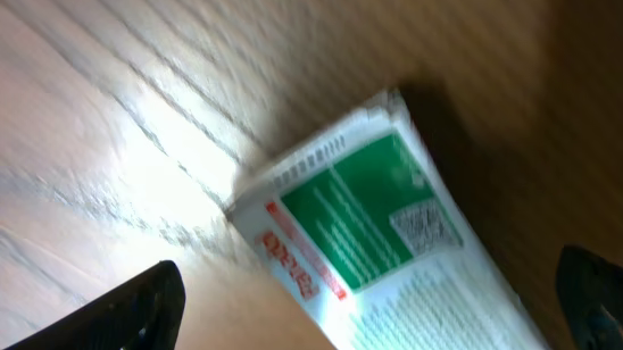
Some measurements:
To line up with the QR code, the gripper must shift right.
The QR code appears at a camera distance of 9 cm.
Measured in the wrist cam image, the QR code's vertical distance from the end effector's aim line is 2 cm up.
